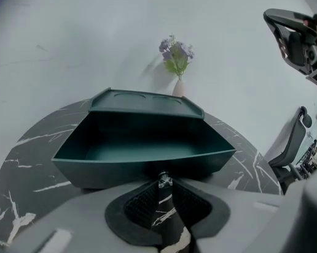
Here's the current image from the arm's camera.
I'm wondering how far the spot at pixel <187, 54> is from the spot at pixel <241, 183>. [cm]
My estimate is 48.9 cm.

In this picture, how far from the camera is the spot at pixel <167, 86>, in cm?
Roughly 53.7 cm from the viewpoint.

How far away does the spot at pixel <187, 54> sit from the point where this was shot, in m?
0.337 m.

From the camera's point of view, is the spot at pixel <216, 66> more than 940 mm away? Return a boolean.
False

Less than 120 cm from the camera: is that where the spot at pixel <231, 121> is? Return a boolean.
True

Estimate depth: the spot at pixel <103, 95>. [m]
Close to 0.223 m.

